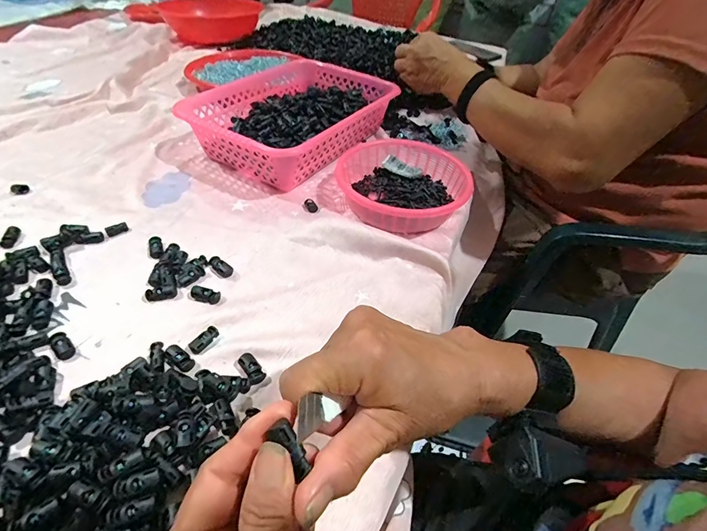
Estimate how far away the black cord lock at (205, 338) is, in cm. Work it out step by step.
Edge pixels: (190, 351), (217, 328)
Real size: about 3.1 cm
Apparent size = sqrt((217 - 190)^2 + (351 - 328)^2) = 35 px
Focal length: about 380 px
Distance from the camera = focal length * real size / apparent size = 380 * 3.1 / 35 = 33.7 cm
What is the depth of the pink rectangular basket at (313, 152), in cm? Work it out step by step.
Edge pixels: (205, 153), (397, 85)
Real size: about 32.6 cm
Apparent size = sqrt((397 - 205)^2 + (153 - 85)^2) = 204 px
Distance from the camera = focal length * real size / apparent size = 380 * 32.6 / 204 = 60.7 cm
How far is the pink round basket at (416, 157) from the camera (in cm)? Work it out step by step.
Edge pixels: (333, 174), (473, 193)
Real size: about 19.1 cm
Apparent size = sqrt((473 - 333)^2 + (193 - 174)^2) = 141 px
Distance from the camera = focal length * real size / apparent size = 380 * 19.1 / 141 = 51.5 cm
